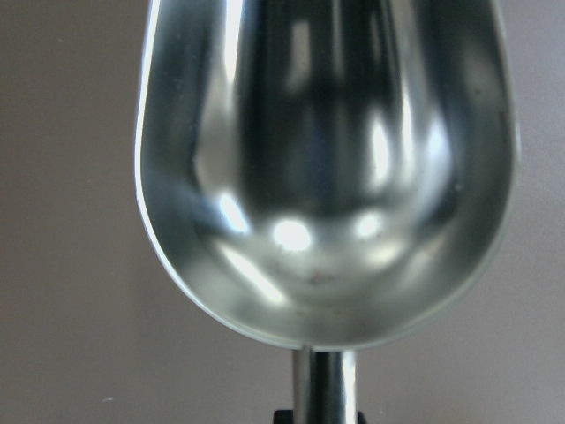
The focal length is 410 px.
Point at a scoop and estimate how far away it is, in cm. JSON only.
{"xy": [327, 143], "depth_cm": 14.5}
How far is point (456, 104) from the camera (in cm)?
15.4
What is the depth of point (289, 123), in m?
0.145
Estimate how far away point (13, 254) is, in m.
0.243
